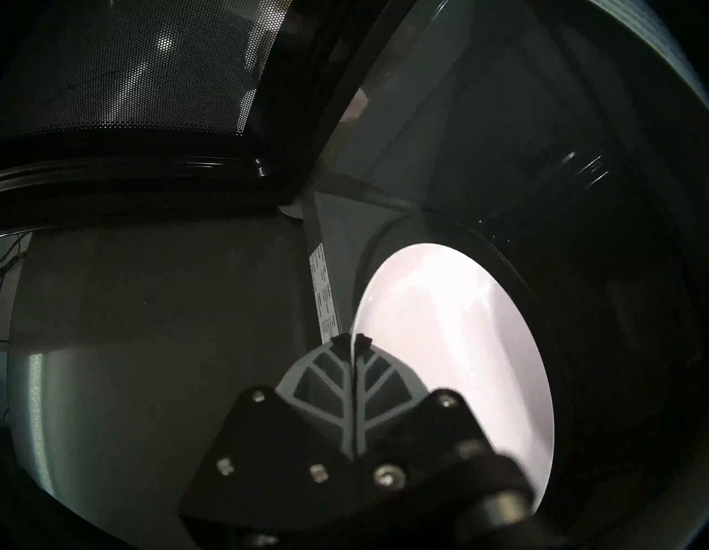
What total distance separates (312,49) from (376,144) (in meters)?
0.10

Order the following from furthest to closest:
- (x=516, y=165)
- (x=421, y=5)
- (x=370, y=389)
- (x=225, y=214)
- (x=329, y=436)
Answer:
(x=516, y=165), (x=225, y=214), (x=421, y=5), (x=370, y=389), (x=329, y=436)

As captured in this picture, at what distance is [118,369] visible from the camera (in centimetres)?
15.1

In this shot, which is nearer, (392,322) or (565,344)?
(392,322)

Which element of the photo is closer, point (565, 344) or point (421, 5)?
point (421, 5)

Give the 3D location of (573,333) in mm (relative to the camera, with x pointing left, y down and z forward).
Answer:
(-311, 91, 334)

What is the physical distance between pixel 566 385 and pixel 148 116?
522 millimetres

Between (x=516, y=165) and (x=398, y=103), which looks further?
(x=516, y=165)

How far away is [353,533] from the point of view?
39 millimetres

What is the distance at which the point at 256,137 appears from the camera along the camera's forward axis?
0.656ft

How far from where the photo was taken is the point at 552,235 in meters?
0.36

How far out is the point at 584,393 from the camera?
0.31m

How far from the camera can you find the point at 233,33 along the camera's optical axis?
0.13 m

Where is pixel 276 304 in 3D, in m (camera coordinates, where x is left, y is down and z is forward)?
(0.065, 0.031, 0.233)

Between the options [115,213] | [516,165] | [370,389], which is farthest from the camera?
[516,165]

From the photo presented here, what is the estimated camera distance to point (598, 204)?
1.015ft

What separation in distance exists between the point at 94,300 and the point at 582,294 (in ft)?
1.73

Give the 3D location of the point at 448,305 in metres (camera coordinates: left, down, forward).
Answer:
(-0.074, 0.028, 0.203)

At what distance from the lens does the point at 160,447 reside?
0.470 ft

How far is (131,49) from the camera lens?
10.7 centimetres

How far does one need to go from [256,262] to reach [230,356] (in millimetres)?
86

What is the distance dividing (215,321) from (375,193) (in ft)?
0.65

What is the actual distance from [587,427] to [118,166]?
1.866 ft
